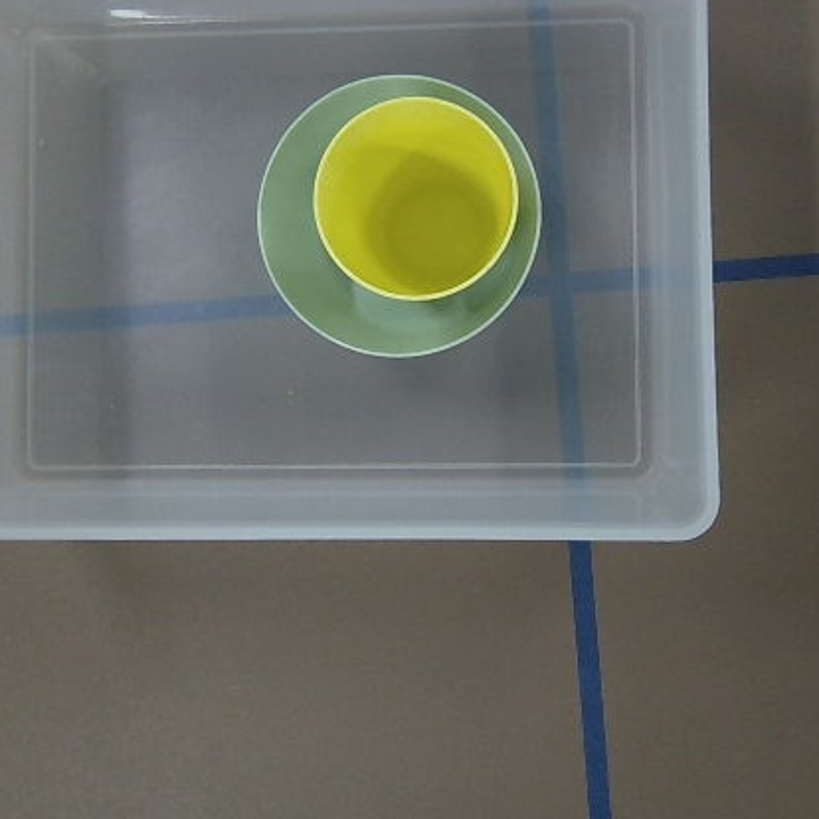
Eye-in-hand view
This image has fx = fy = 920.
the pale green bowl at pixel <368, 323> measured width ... 11.7 centimeters
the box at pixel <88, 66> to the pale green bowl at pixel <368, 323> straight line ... 19.0 centimeters
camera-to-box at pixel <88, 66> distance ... 43.7 centimeters
